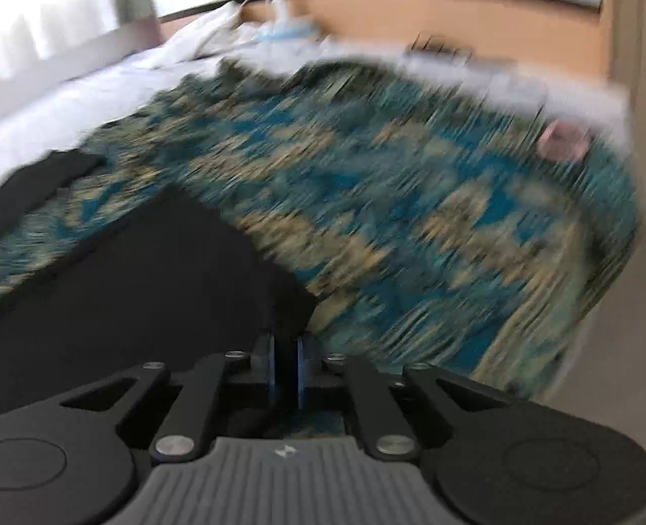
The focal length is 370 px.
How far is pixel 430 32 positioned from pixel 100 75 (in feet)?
3.430

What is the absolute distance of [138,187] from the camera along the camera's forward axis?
0.311 m

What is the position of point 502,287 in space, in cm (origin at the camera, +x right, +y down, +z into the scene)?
(9.4, 1.3, 18.1)

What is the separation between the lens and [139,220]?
0.881 ft

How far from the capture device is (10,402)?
0.144 meters

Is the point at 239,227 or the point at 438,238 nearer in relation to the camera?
the point at 438,238

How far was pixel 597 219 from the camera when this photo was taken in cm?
23.8

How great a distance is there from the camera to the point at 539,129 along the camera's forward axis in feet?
0.978

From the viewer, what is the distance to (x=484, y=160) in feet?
0.876

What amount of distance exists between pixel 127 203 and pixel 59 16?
1.487 metres

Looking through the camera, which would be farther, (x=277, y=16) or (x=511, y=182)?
(x=277, y=16)

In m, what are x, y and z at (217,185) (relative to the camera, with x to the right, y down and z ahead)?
(-0.083, -0.061, 0.287)

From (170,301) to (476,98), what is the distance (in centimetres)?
35.7

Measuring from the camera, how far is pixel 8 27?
87.2 centimetres

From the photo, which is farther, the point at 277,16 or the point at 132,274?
the point at 277,16

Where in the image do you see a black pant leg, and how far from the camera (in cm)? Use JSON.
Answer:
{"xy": [115, 288], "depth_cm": 21.7}

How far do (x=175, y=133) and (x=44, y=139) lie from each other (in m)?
0.405

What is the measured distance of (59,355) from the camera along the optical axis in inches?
7.06
